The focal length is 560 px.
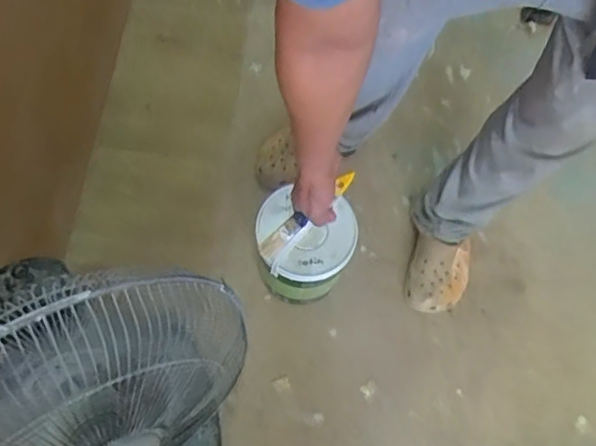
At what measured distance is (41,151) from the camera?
1.01m

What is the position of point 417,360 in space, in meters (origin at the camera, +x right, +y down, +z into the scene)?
(0.237, 0.274, 1.093)

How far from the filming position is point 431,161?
125.7 cm

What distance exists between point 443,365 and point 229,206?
1.805ft

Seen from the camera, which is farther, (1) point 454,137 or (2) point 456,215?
(1) point 454,137

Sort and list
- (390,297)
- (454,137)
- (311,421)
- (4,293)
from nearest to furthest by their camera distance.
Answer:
1. (4,293)
2. (311,421)
3. (390,297)
4. (454,137)

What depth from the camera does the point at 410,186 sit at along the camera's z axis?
1233 millimetres

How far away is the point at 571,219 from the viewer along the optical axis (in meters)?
1.23

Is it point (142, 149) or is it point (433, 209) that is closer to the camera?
point (433, 209)

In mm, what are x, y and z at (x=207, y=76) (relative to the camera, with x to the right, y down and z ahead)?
(-214, -347, 1330)

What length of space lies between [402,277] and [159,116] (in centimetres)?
65.0

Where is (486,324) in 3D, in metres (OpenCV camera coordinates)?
(0.383, 0.208, 1.121)

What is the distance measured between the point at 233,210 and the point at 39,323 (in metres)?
0.75

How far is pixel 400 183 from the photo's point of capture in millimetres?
1232

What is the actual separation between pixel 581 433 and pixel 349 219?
24.11 inches

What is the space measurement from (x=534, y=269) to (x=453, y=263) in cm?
20.6

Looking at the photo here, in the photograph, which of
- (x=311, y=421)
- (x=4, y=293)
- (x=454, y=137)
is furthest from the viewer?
(x=454, y=137)

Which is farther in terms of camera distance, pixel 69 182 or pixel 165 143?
pixel 165 143

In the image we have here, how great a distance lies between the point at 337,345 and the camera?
1.10m

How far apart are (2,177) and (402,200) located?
0.78 metres

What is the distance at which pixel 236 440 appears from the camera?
1037mm

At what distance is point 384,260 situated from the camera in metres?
1.17

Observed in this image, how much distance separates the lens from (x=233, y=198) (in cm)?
120.5
